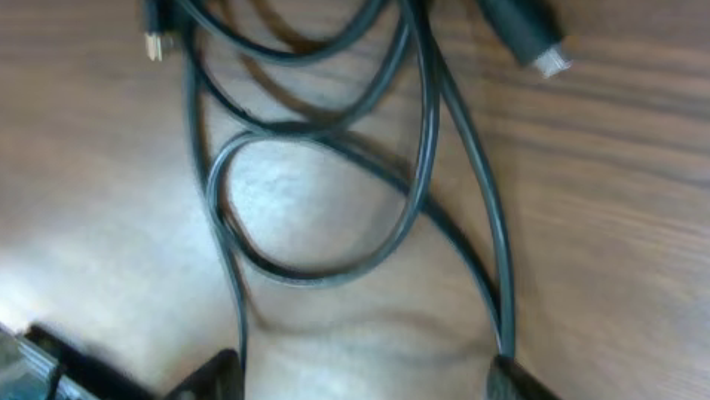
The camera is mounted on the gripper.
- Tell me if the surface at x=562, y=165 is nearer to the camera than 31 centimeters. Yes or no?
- Yes
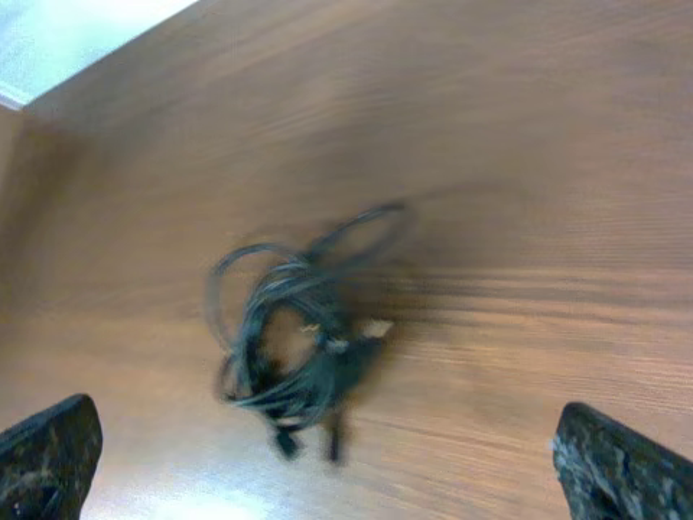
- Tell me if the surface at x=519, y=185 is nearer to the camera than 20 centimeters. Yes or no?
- No
